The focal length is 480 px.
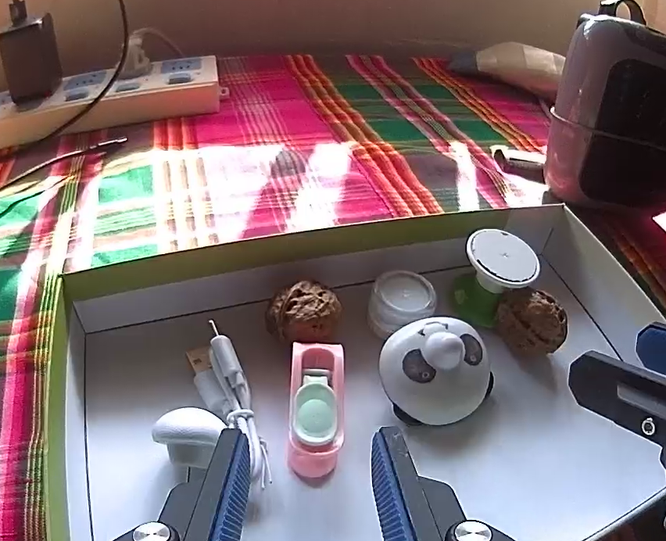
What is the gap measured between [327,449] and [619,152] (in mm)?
252

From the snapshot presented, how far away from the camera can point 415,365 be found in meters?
0.167

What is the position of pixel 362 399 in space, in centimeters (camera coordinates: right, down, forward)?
(1.1, 4.8, 17.5)

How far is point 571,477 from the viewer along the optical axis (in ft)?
0.513

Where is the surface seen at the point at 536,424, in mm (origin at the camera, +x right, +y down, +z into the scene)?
(82, 60, 173)

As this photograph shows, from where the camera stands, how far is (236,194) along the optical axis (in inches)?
10.44

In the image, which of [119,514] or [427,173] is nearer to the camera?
[119,514]

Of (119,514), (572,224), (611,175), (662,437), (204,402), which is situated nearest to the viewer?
(662,437)

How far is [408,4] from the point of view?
488mm

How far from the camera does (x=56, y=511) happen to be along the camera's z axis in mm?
103

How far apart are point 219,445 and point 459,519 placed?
0.057 meters

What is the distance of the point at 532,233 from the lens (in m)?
0.237

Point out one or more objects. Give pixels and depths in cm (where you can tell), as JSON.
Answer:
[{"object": "shallow white cardboard box lid", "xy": [584, 258], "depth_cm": 22.0}, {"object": "pink oblong plastic case", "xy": [316, 410], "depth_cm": 14.6}, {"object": "coiled white USB cable", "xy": [232, 391]}, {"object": "glossy dome-shaped panda gadget", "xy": [435, 371], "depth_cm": 16.6}, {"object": "small white rounded plug", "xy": [185, 430], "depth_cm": 13.4}, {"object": "squat white jar", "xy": [402, 301], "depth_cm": 18.9}]

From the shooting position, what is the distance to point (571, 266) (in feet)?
0.753

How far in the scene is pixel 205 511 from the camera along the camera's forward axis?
0.262 feet

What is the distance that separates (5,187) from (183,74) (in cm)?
15.6

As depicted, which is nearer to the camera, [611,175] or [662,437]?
[662,437]

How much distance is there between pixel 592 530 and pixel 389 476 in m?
0.109
